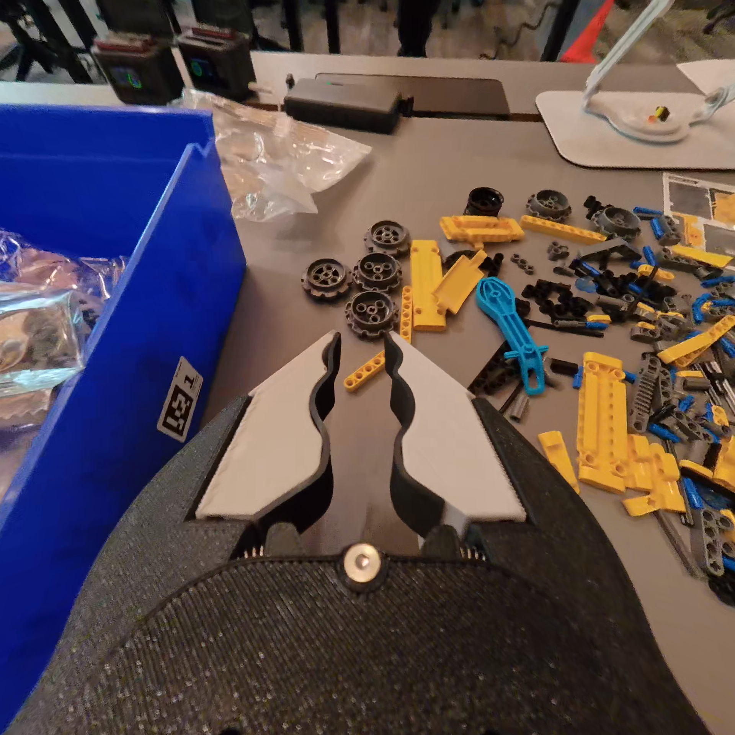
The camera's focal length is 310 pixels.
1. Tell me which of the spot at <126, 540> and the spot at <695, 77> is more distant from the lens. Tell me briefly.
The spot at <695, 77> is the farther one.
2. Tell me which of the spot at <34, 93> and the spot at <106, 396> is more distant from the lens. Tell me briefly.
The spot at <34, 93> is the farther one.
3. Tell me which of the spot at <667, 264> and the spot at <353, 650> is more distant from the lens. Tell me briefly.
The spot at <667, 264> is the farther one.
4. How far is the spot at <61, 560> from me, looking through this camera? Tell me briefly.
Close to 3.8 in.
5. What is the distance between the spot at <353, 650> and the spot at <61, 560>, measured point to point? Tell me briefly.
4.3 in or so.
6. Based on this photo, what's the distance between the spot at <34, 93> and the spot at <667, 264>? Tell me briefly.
approx 29.7 in
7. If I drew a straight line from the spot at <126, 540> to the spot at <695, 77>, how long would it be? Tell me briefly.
roughly 29.7 in
